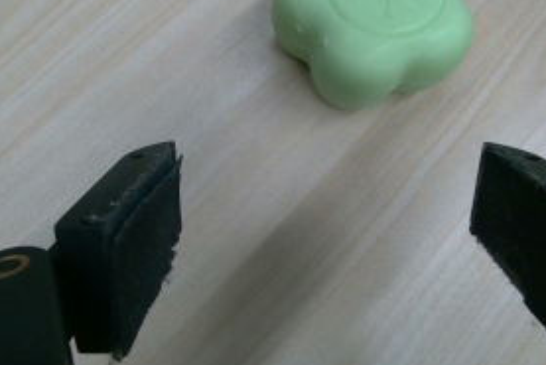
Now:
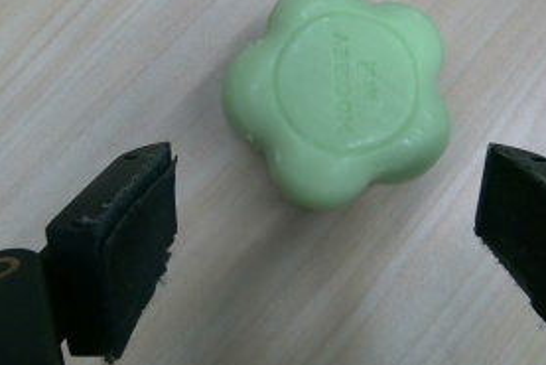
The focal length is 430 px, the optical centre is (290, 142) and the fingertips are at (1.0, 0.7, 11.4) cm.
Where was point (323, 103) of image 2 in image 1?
out of view
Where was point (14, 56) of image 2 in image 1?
out of view
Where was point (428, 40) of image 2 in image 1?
out of view
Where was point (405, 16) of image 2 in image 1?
out of view
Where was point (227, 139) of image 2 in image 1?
[271, 54]
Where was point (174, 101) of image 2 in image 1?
[223, 24]
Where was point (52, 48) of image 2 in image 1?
out of view
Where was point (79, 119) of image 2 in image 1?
[137, 34]
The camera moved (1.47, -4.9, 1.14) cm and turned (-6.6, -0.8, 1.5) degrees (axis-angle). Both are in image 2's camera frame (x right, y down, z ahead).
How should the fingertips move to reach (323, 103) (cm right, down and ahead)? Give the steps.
Same point in image 1: out of view, so can't triangulate
Depth by eye ≈ 11.1 cm
Right of the camera = (x − centre x) × depth ÷ focal length = (323 − 290) × 11.1 ÷ 430 = 0.9 cm
Down from the camera = (y − centre y) × depth ÷ focal length = (103 − 142) × 11.1 ÷ 430 = -1.0 cm
From the fingertips = (right, down, depth) − fingertips = (0.9, -1.0, 11.1) − (1.0, 0.7, 11.4) = (-0.1, -1.7, -0.3) cm
Between the fingers? maybe
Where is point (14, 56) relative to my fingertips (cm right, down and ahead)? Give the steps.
Same point in image 1: out of view, so can't triangulate
Depth by eye ≈ 14.5 cm
Right of the camera = (x − centre x) × depth ÷ focal length = (14 − 290) × 14.5 ÷ 430 = -9.3 cm
Down from the camera = (y − centre y) × depth ÷ focal length = (56 − 142) × 14.5 ÷ 430 = -2.9 cm
From the fingertips = (right, down, depth) − fingertips = (-9.3, -2.9, 14.5) − (1.0, 0.7, 11.4) = (-10.3, -3.6, 3.1) cm
Between the fingers? no
